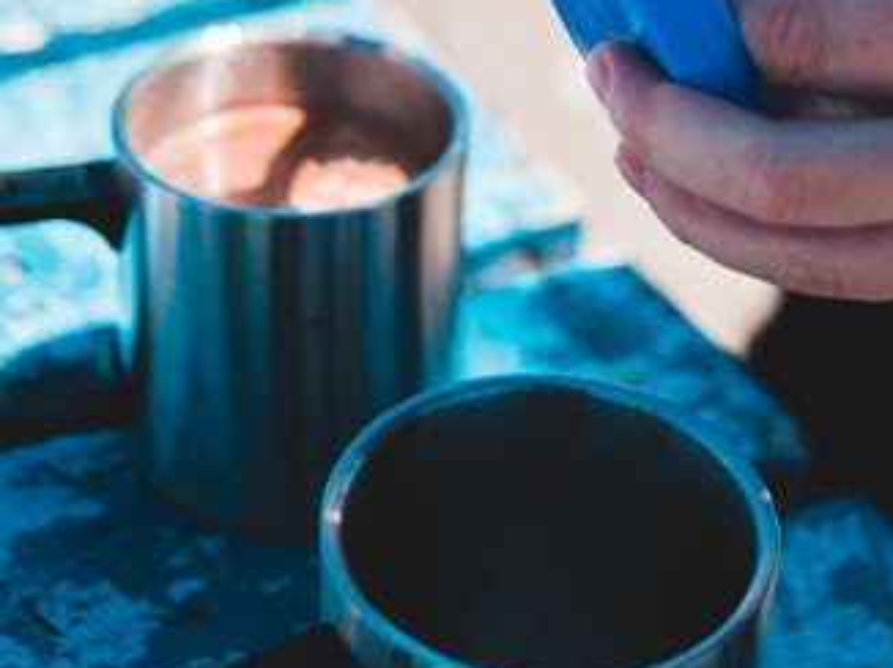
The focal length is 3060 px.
Camera distance of the point at (491, 464)? 621 millimetres
Taking 2000 millimetres as the threshold, is the stainless steel mug at pixel (256, 266) beyond it from the camera? nope
Between the stainless steel mug at pixel (256, 266) and the point at (204, 138), what's the distance? 73 millimetres
